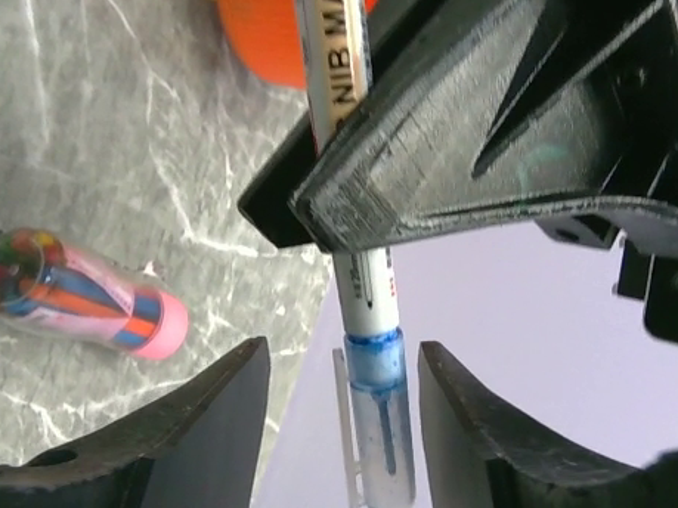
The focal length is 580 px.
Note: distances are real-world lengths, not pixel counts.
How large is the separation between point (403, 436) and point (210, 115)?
0.33 m

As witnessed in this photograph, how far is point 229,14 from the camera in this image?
34.6cm

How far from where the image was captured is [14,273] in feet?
0.87

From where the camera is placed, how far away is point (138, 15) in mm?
324

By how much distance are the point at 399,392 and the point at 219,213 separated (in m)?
0.34

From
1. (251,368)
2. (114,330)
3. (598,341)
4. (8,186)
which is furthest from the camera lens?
(598,341)

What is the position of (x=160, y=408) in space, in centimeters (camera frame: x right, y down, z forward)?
(-3.0, 2.6, 9.8)

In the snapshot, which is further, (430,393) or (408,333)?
(408,333)

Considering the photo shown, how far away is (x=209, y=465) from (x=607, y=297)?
543 mm

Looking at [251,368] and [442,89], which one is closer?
[442,89]

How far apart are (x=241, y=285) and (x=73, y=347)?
16.7 cm

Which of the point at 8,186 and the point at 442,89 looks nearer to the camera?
the point at 442,89

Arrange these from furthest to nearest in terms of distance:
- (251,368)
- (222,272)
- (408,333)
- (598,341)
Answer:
(408,333), (598,341), (222,272), (251,368)

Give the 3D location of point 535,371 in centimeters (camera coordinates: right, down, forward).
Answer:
(19.4, 11.6, 56.2)

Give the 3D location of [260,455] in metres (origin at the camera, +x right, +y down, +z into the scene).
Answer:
(-0.084, 0.216, 0.616)

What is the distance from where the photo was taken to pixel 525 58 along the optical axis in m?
0.12

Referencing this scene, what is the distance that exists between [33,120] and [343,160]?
9.59 inches

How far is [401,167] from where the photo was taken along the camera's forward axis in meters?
0.10

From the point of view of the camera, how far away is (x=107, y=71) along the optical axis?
31.5 cm

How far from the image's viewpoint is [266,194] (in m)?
0.11

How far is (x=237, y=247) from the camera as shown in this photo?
18.48 inches

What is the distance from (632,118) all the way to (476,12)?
5.9 centimetres

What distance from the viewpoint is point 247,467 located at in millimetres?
123
